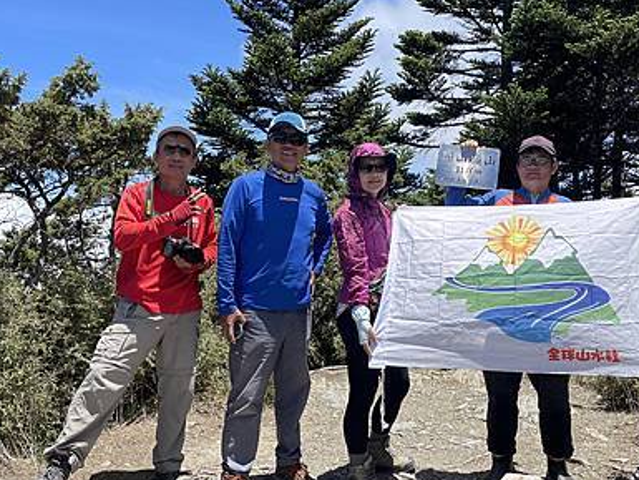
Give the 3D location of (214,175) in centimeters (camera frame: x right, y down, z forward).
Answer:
(-378, -236, 2690)

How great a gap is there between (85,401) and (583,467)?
3.61m

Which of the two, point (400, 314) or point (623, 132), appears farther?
point (623, 132)

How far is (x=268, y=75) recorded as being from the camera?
26622 millimetres

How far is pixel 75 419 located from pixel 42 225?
305cm

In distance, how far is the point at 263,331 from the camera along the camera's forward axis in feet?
14.0

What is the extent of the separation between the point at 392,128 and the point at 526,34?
5991 mm

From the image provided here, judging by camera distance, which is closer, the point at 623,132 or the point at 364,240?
the point at 364,240

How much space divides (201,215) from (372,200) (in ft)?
3.46

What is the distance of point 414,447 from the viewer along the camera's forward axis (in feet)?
19.7

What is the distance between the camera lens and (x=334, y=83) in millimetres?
27551

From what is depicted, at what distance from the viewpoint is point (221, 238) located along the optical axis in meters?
4.26

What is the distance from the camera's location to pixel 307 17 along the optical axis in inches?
1090

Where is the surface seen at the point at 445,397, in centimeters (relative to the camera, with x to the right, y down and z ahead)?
(132, 165, 750)

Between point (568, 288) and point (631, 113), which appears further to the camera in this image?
point (631, 113)

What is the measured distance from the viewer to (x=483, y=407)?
7.12 m

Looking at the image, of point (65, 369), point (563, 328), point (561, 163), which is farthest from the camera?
point (561, 163)

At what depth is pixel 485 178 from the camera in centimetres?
476

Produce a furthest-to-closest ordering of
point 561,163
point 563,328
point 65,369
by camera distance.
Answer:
point 561,163, point 65,369, point 563,328

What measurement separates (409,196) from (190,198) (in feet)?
65.9

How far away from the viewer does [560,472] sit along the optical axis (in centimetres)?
439

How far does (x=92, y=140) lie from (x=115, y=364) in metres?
2.81

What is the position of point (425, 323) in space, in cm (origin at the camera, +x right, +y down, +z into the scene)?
(65, 51, 441)
